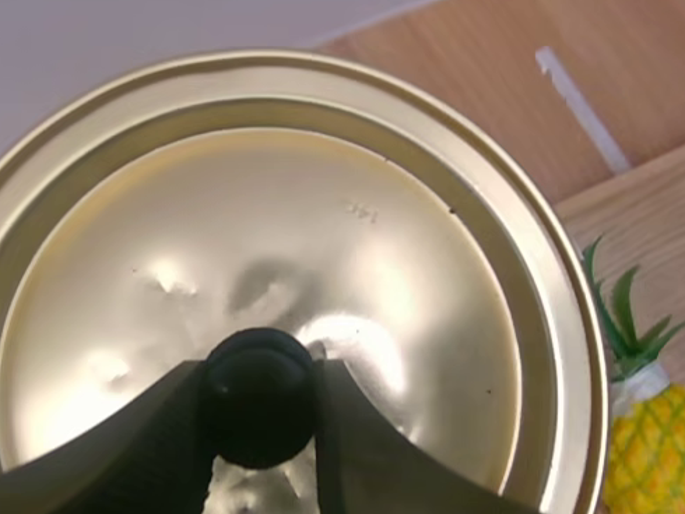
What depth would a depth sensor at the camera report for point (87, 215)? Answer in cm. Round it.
14 centimetres from the camera.

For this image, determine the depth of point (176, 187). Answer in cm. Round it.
Depth: 14 centimetres.

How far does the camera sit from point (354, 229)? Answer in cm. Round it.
Roughly 14 centimetres.

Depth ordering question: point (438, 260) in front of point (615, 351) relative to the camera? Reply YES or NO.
YES

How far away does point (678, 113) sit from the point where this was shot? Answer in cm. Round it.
About 33 centimetres.

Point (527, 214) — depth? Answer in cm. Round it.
It's 14 centimetres away.

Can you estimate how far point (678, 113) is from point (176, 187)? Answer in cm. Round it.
~32 centimetres

